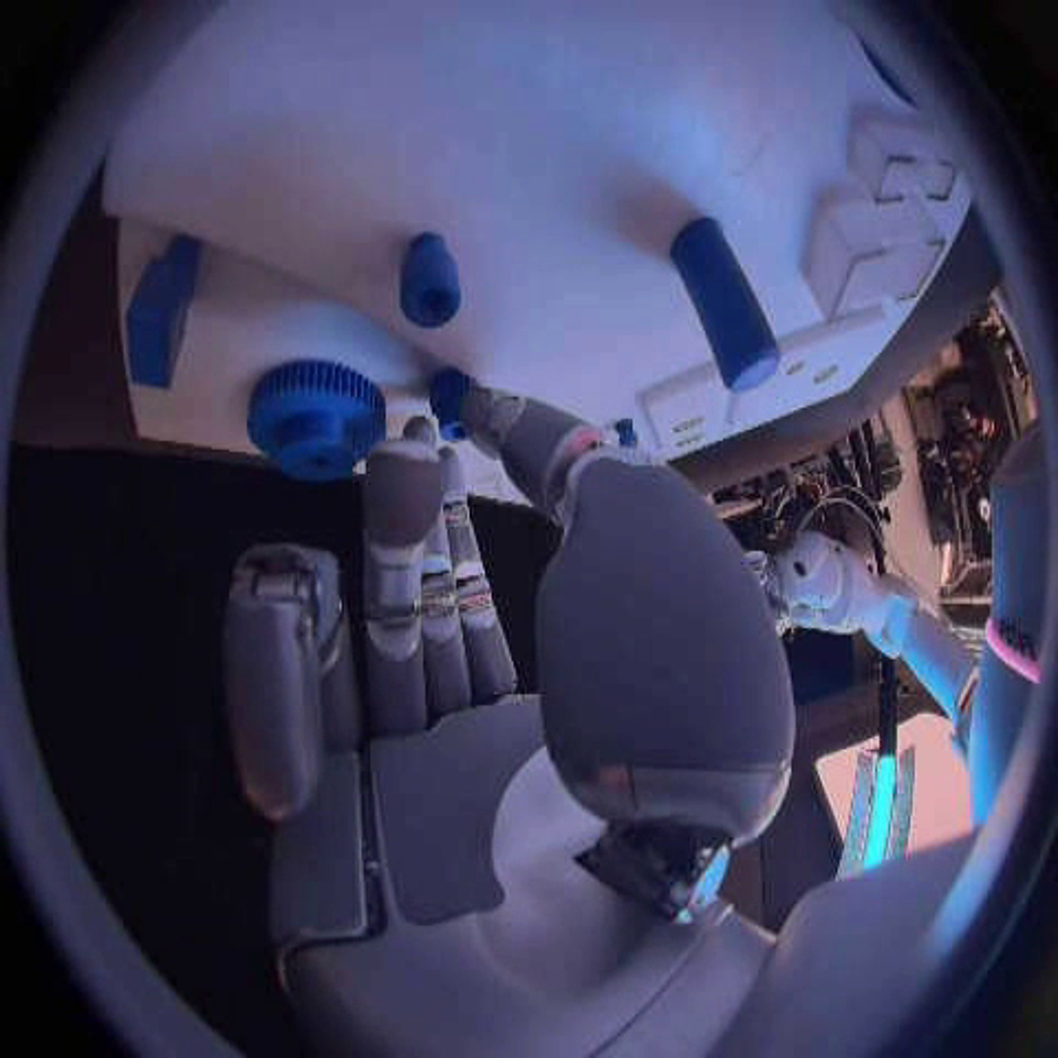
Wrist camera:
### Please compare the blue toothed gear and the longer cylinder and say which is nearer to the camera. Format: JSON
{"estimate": "longer cylinder"}

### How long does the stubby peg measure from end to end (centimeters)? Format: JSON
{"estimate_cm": 1.9}

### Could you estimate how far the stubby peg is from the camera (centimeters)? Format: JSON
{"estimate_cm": 5.0}

